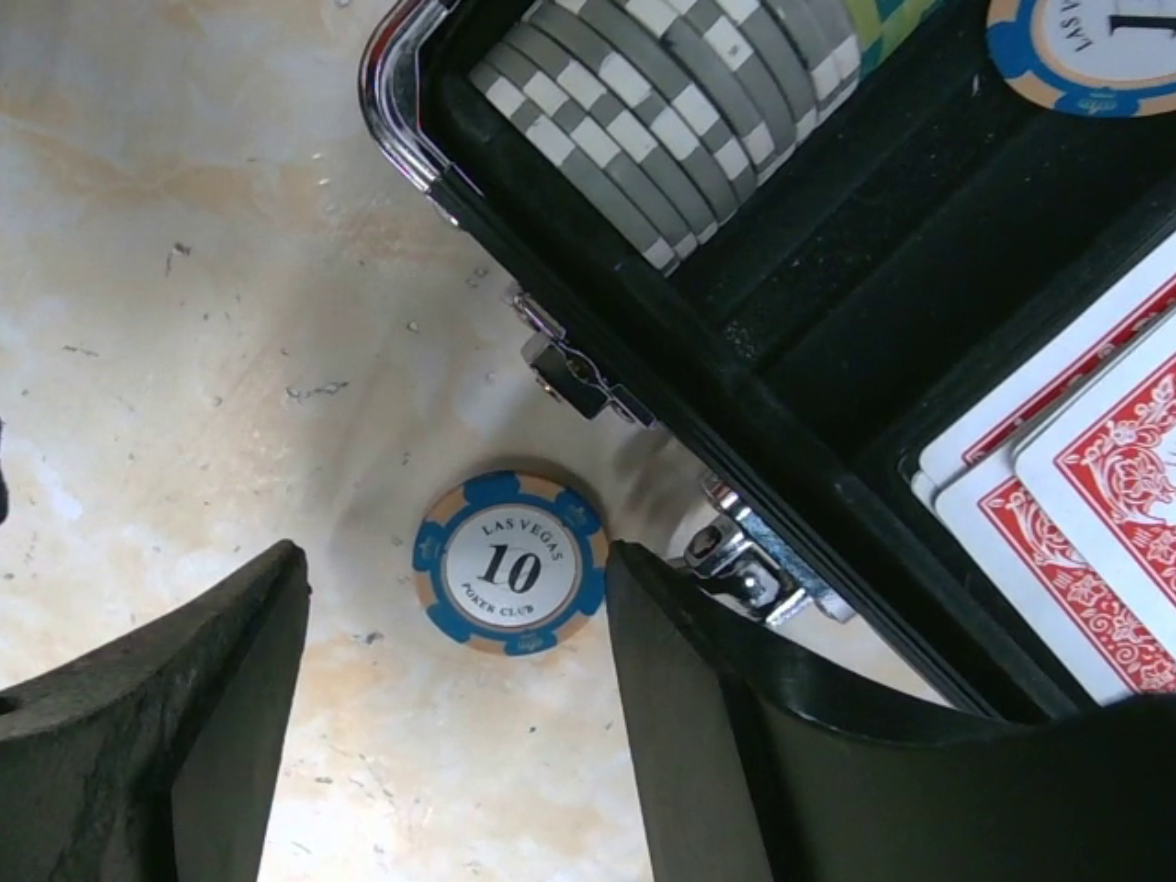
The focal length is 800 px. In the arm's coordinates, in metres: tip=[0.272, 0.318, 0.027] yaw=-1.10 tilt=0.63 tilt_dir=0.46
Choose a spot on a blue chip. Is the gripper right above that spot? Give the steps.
Blue chip: at (511, 546)
Where the gripper would land: (461, 537)
Error right in the picture ≈ 0.010 m
Error up in the picture ≈ -0.002 m
Picture right, in the arm's axes = (cos(yaw), sin(yaw)) = (cos(-1.10), sin(-1.10)) = (0.454, -0.891)
Picture up, in the arm's axes = (-sin(yaw), cos(yaw)) = (0.891, 0.454)
Move = error right · picture right + error up · picture up = 0.010 · (0.454, -0.891) + (-0.002) · (0.891, 0.454) = (0.003, -0.010) m
Target = tip + move = (0.272, 0.318) + (0.003, -0.010) = (0.275, 0.308) m
Length of the move = √(0.003² + (-0.010)²) = 0.010 m
Lined up (within 0.02 m)? 0.010 < 0.02, so yes
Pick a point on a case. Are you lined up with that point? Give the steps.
Case: at (949, 221)
Where the gripper would land: (461, 537)
Error right in the picture ≈ 0.083 m
Error up in the picture ≈ 0.061 m
Picture right, in the arm's axes = (cos(yaw), sin(yaw)) = (cos(-1.10), sin(-1.10)) = (0.454, -0.891)
Picture up, in the arm's axes = (-sin(yaw), cos(yaw)) = (0.891, 0.454)
Move = error right · picture right + error up · picture up = 0.083 · (0.454, -0.891) + 0.061 · (0.891, 0.454) = (0.092, -0.046) m
Target = tip + move = (0.272, 0.318) + (0.092, -0.046) = (0.364, 0.272) m
Length of the move = √(0.092² + (-0.046)²) = 0.103 m
Lined up (within 0.02 m)? 0.103 ≥ 0.02, so no
